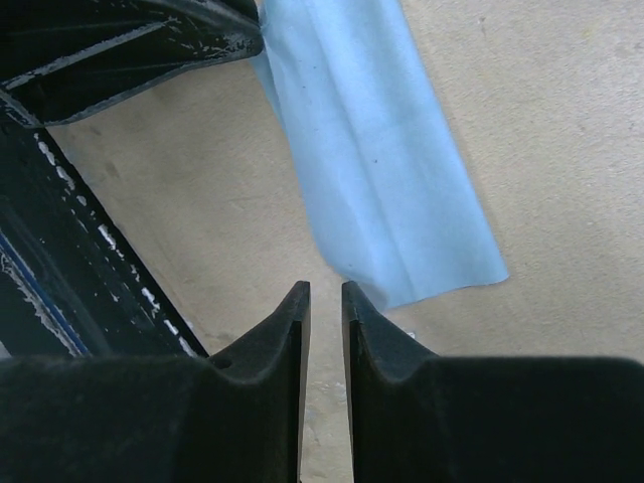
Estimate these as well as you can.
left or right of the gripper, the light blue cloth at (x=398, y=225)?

Right

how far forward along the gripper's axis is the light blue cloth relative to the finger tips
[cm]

Roughly 2.7 centimeters

